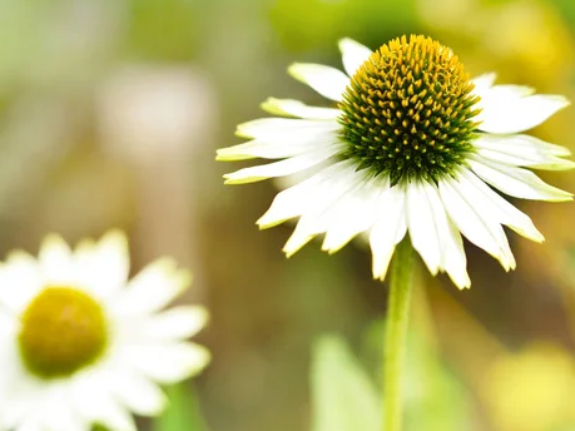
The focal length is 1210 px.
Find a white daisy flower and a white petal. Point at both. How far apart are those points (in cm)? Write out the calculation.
White daisy flower: pixel (405, 157), depth ≈ 29.2 cm
White petal: pixel (281, 144), depth ≈ 28.9 cm
Difference in the image plane ≈ 3.0 cm
Depth difference = 29.2 - 28.9 = 0.3 cm
Total distance = √(difference in the image plane² + depth difference²) = √(3.0² + 0.3²) = 3.0 cm
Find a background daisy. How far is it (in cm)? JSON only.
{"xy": [65, 347], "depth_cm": 34.4}
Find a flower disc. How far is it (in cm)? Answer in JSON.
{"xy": [410, 112], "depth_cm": 29.6}
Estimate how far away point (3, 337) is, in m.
0.354
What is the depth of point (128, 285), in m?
0.366
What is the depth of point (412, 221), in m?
0.271
